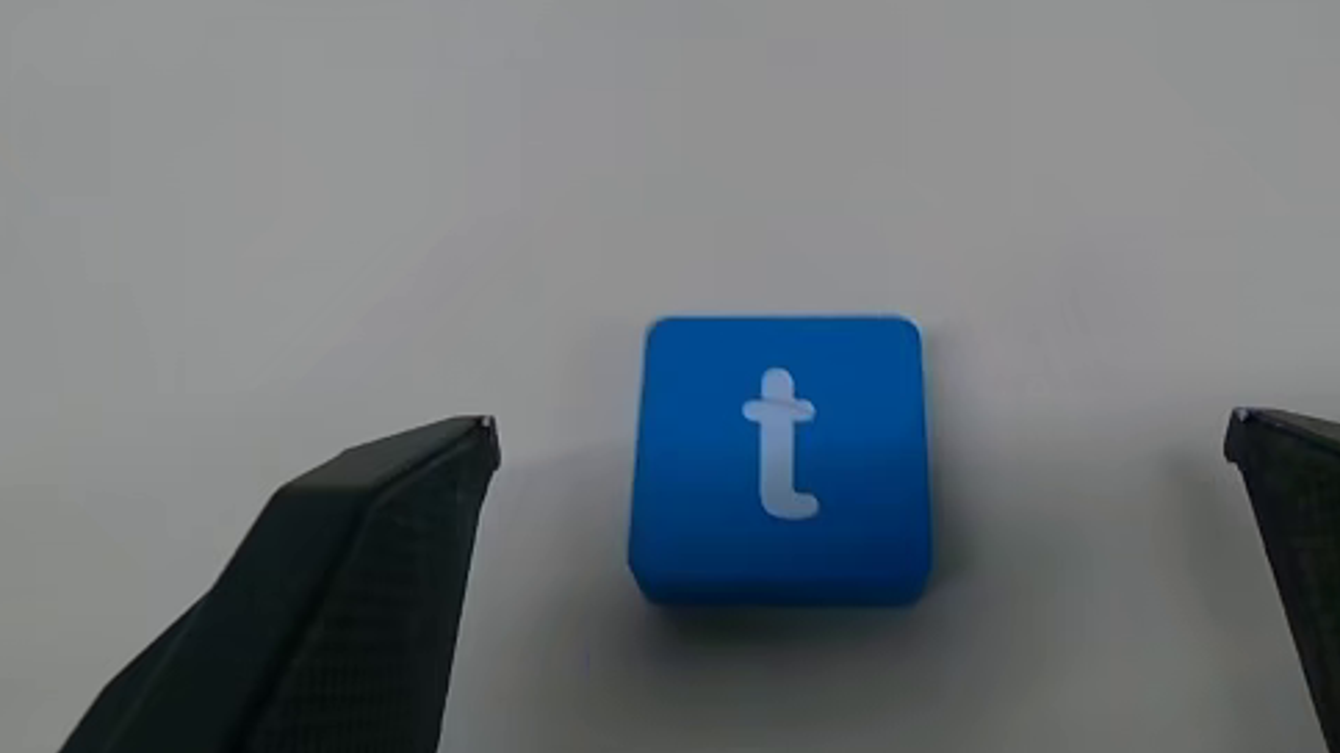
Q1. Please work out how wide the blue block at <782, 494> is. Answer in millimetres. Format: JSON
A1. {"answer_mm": 32}

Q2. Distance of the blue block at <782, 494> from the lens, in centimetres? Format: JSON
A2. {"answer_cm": 12.0}

